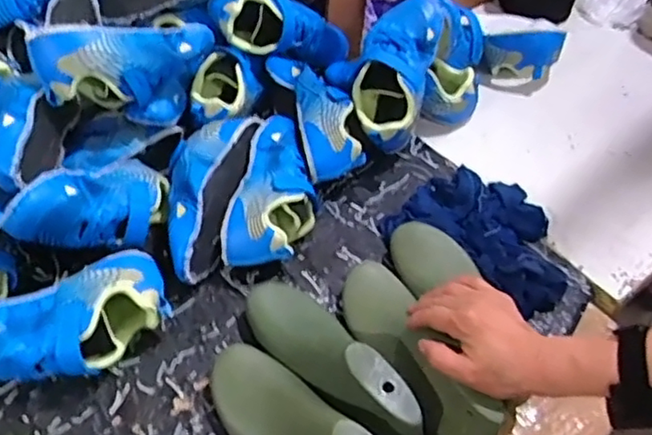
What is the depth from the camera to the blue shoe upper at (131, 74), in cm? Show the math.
Edges: (27, 50), (214, 46)
Actual size parallel to the image plane ~ 21.9 cm
Size in pixels = sqrt((214 - 27)**2 + (50 - 46)**2) = 187 px
Focal length ~ 620 px
Distance = focal length * actual size / size in pixels = 620 * 21.9 / 187 = 72.6 cm
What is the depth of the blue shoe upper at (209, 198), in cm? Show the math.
Edges: (236, 118), (183, 282)
Actual size parallel to the image plane ~ 19.9 cm
Size in pixels = sqrt((236 - 183)**2 + (282 - 118)**2) = 172 px
Distance = focal length * actual size / size in pixels = 620 * 19.9 / 172 = 71.7 cm
